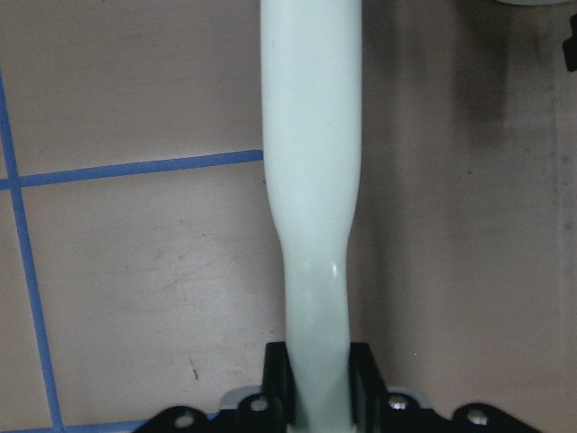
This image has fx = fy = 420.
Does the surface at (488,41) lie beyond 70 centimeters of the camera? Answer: No.
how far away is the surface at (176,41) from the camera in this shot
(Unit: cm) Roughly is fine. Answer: Approximately 36 centimeters.
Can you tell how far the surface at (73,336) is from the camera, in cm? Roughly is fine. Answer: Approximately 39 centimeters.
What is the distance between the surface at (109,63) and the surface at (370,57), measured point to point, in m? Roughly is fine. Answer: Approximately 0.22 meters.
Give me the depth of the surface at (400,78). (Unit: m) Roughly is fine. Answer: Approximately 0.36 meters.
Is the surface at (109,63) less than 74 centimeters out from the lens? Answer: Yes.
